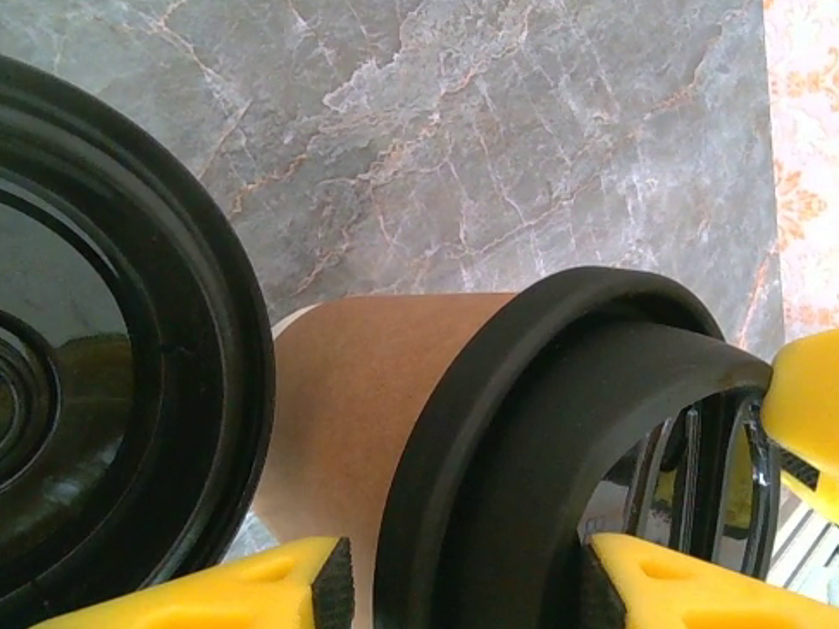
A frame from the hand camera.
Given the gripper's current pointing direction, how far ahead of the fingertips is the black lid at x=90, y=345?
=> 2.4 centimetres
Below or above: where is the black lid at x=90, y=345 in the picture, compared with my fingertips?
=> Above
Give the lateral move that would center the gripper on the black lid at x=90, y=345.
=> Left 5.9 centimetres
